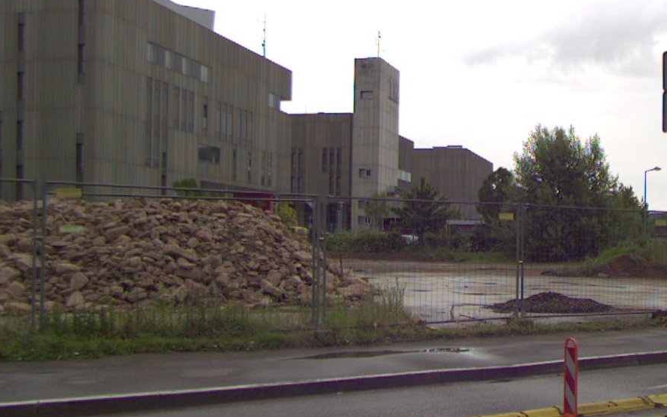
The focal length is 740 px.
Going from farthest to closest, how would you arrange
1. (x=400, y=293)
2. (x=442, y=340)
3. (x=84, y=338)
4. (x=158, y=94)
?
(x=158, y=94) > (x=400, y=293) > (x=442, y=340) > (x=84, y=338)

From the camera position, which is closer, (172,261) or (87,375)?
(87,375)

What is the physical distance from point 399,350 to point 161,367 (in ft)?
9.32

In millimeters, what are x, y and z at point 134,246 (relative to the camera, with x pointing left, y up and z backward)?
(3884, -764, -15846)

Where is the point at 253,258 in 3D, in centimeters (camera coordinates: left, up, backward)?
(168, -107, -1686)

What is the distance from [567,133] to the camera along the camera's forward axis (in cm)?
4544

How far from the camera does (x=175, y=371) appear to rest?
324 inches

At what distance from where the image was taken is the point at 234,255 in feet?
55.6

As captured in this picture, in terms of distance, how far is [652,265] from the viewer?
29.9 m

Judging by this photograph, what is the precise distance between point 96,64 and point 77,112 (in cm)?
448

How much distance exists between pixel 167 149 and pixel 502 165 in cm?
3930

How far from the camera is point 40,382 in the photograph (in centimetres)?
754

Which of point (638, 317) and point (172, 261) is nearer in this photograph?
point (638, 317)

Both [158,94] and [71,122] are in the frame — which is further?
[158,94]

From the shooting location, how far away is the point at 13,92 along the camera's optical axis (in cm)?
7419

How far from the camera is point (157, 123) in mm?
79702

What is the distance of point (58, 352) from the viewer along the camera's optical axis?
909 centimetres

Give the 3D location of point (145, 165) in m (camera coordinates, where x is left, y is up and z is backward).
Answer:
(17.99, 3.91, -77.87)

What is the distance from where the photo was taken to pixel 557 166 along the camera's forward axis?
4496 centimetres

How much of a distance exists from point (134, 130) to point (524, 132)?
139 feet

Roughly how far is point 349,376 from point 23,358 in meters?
3.61

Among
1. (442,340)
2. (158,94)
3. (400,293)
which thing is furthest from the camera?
(158,94)

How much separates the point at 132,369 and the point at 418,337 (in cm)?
406
